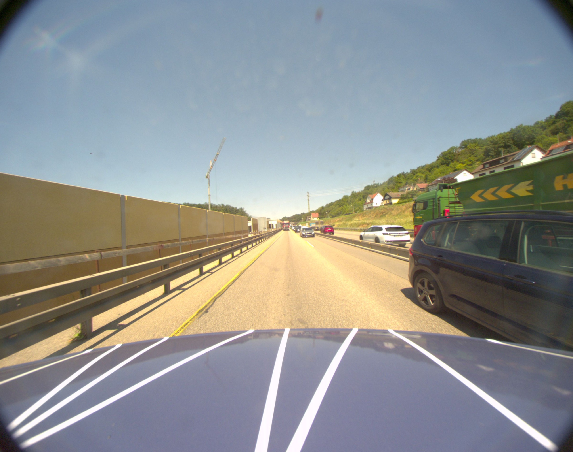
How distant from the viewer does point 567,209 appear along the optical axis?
21.4ft

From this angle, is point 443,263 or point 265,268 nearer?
point 443,263

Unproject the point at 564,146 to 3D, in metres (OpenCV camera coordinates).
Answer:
(65.12, -19.17, 47.34)

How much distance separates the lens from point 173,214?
45.4ft

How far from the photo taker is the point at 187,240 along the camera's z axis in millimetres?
15628

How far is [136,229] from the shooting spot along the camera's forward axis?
34.2ft

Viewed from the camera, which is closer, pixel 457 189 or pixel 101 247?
pixel 101 247

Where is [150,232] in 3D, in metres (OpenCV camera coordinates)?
(-7.84, 0.25, 11.52)

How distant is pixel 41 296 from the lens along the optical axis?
6330 millimetres

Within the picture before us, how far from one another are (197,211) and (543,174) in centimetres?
1993

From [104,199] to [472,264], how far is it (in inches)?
482

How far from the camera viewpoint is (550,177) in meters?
6.97

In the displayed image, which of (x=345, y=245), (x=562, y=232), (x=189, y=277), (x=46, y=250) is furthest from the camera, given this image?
(x=345, y=245)

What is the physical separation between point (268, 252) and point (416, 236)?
10.6 m

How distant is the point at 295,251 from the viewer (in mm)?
13205

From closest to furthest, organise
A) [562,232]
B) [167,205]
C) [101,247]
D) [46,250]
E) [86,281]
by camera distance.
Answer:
[562,232], [46,250], [86,281], [101,247], [167,205]

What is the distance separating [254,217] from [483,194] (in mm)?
40859

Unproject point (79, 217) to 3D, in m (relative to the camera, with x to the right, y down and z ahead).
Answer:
(-7.88, -0.40, 7.60)

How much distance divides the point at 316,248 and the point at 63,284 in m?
12.4

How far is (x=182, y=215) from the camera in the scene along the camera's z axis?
1509cm

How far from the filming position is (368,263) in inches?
335

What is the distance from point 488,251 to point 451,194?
9.85 metres

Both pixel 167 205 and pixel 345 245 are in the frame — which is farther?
pixel 345 245
